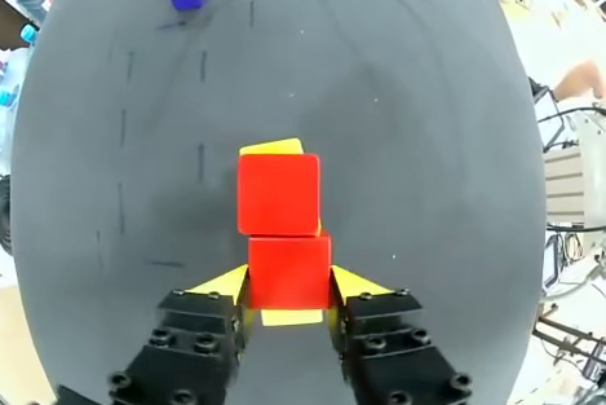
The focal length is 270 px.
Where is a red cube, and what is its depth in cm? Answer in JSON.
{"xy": [278, 185], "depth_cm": 9.7}
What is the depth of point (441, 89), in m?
0.23
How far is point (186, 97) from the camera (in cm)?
22.9
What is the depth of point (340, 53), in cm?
23.4
